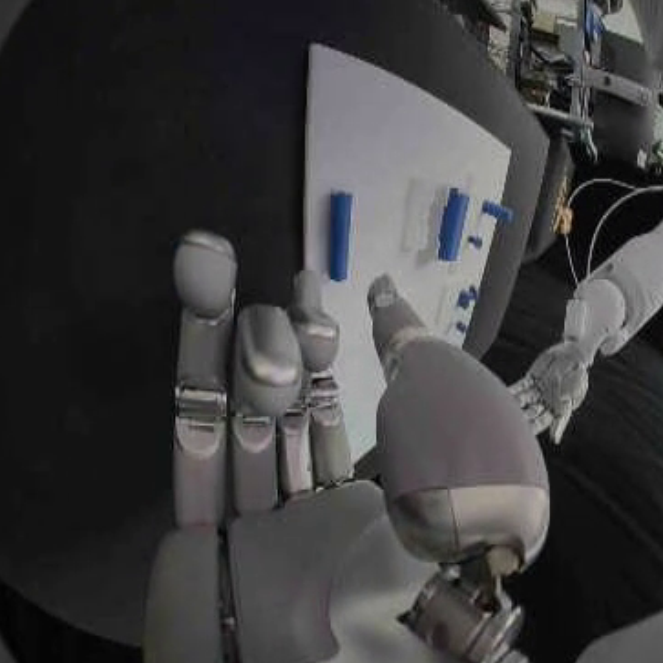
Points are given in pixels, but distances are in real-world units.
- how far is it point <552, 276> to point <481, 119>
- Best guess: 308.6cm.
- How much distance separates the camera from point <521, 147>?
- Roughly 34.6cm.
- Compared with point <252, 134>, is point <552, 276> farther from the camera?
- Yes.
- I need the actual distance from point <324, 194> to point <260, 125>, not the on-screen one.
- Estimated: 5.8cm.
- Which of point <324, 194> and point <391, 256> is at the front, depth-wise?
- That's point <324, 194>.
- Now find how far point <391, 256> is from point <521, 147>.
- Around 41.2cm.
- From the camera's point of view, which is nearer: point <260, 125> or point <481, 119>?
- That would be point <260, 125>.
